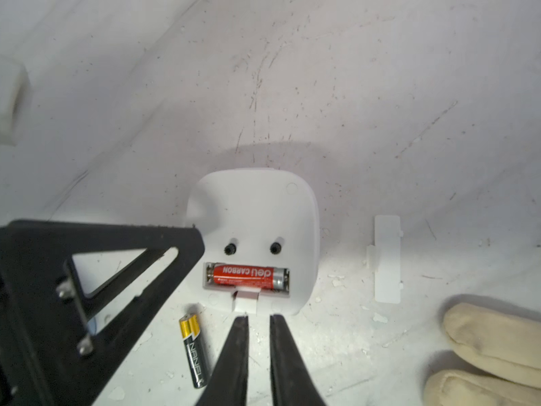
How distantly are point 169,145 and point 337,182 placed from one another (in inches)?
5.91

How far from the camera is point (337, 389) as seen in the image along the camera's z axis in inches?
6.75

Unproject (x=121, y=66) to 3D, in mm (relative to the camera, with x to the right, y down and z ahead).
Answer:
(-148, -126, 214)

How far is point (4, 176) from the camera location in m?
0.232

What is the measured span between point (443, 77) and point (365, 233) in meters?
0.120

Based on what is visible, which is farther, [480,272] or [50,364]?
[480,272]

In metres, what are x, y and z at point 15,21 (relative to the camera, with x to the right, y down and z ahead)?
(-0.296, -0.196, 0.240)

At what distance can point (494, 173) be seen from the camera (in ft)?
0.538

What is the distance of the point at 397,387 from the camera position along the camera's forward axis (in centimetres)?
16.6

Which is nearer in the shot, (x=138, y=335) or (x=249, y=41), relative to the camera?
(x=138, y=335)

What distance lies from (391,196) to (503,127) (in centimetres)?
8.3

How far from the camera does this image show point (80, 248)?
0.081 meters

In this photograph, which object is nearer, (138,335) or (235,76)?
(138,335)

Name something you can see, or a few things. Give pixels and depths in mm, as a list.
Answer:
- red battery (247, 277): 147 mm
- white compartment cover (387, 260): 171 mm
- white alarm (253, 215): 148 mm

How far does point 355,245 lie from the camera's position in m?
0.175

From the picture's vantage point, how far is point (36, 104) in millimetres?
229

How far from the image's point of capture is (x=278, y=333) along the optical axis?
8.2 cm

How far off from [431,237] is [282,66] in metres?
0.167
